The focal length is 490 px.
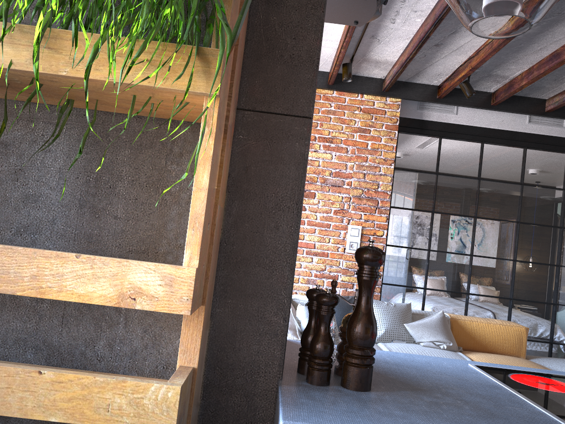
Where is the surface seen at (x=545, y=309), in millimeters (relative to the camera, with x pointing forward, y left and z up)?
(4757, -2562, -916)

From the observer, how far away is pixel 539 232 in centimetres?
479

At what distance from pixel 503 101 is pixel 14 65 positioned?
4673mm

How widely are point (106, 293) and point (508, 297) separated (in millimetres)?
4778

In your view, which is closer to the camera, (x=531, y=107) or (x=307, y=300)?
(x=307, y=300)

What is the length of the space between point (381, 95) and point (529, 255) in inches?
84.0

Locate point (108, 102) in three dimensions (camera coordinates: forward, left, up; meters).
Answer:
(0.86, 0.31, 0.20)

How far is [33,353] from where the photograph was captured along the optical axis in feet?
2.98

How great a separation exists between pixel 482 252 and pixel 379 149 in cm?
144

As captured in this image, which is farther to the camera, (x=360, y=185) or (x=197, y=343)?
(x=360, y=185)

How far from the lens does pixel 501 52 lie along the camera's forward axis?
3.73m

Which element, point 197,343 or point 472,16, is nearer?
point 197,343

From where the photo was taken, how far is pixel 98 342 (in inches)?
35.9

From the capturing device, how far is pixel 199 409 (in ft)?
2.99

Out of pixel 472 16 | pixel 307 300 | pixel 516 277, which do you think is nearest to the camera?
pixel 472 16

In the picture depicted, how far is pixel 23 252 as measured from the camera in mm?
710

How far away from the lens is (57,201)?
3.04 ft

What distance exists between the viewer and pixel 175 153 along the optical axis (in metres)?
0.93

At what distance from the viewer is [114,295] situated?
0.71 metres

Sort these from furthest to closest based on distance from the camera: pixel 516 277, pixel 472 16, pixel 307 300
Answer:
pixel 516 277
pixel 307 300
pixel 472 16

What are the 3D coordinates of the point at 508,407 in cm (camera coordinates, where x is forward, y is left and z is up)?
(92, -43, -36)

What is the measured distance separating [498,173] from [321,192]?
1786mm

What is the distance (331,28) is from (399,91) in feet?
3.90
